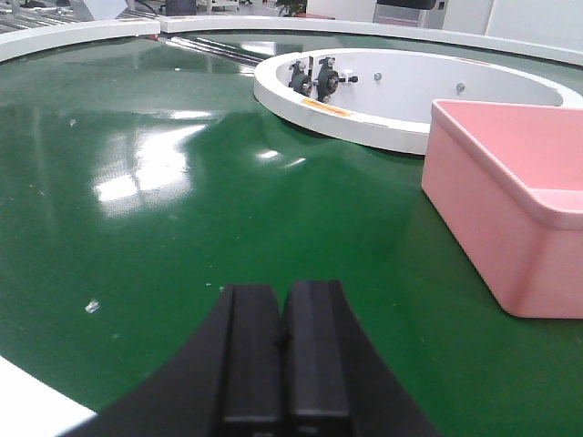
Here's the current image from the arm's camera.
Input: What depth does the camera see point (458, 421) at, in m?
Output: The camera is 0.259 m from point (458, 421).
Input: From where this photo was taken, how far away is point (47, 414), in m?
Output: Around 0.239 m.
Input: which of point (34, 45) and the pink bin at (510, 200) does the camera see from farther away
Output: My answer is point (34, 45).
Input: Point (450, 329) — depth, in m?
Output: Somewhere near 0.323 m.
Input: Point (126, 107) and point (56, 319): which is further from the camera?
Output: Point (126, 107), by depth.
Input: What's the camera's distance to point (123, 331), in m?
Output: The camera is 0.299 m from point (123, 331).
